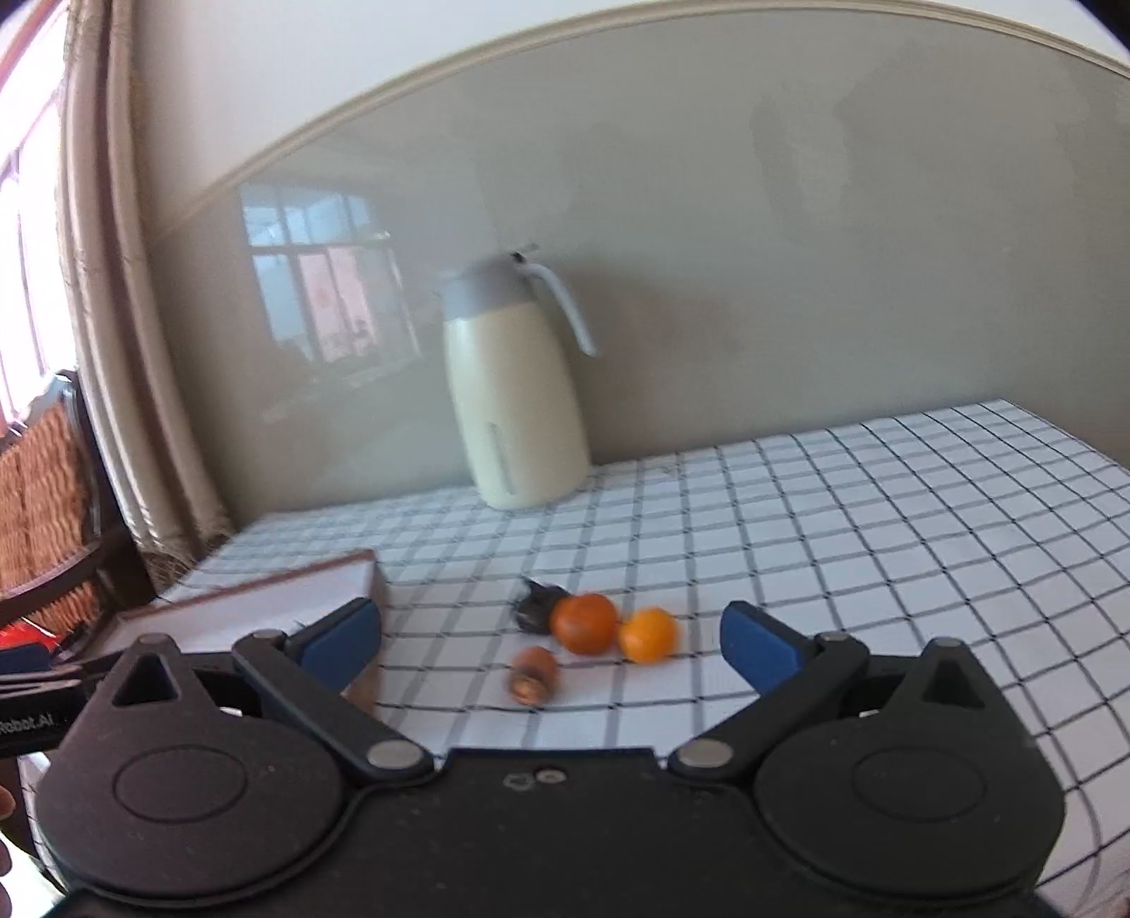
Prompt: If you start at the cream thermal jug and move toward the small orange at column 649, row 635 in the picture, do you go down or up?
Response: Down.

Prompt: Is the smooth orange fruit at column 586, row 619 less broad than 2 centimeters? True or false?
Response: False.

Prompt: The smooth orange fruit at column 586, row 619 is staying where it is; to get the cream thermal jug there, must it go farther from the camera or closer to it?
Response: Closer.

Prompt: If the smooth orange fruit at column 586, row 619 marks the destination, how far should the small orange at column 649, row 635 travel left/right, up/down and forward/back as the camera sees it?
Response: 3.6 centimeters to the left; 0.5 centimeters up; 2.2 centimeters forward.

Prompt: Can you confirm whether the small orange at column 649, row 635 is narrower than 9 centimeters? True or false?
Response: True.

